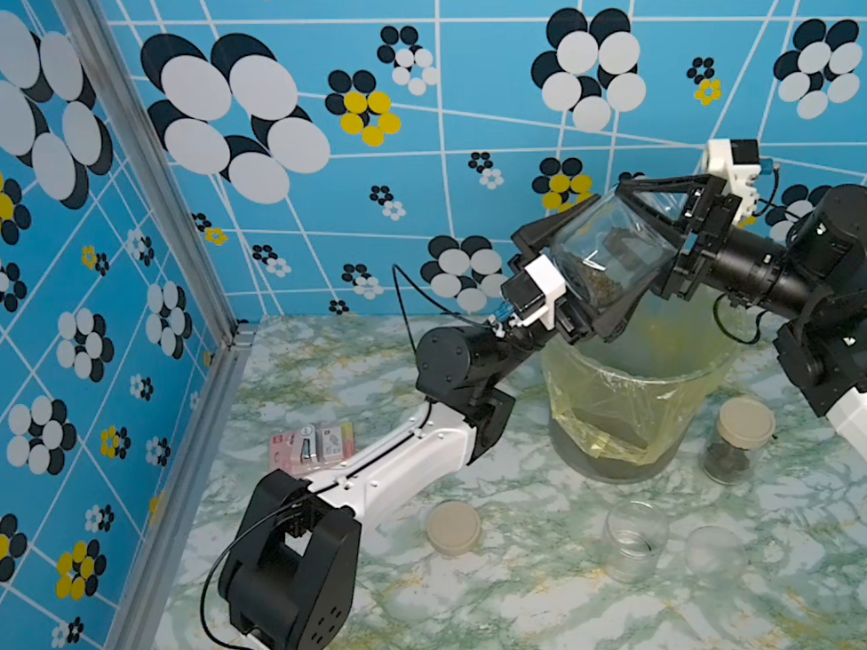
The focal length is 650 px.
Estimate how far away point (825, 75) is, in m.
0.907
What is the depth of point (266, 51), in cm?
88.6
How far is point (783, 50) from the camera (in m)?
0.886
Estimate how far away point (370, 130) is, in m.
0.976
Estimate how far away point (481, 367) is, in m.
0.588
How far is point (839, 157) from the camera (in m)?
0.999
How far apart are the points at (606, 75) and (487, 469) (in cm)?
60.6
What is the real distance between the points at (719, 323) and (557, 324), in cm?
14.7
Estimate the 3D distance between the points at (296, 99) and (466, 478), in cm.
61.0
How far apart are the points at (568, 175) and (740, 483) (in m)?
0.553
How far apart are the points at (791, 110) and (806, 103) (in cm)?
2.0
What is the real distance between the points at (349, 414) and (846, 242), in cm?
81.8
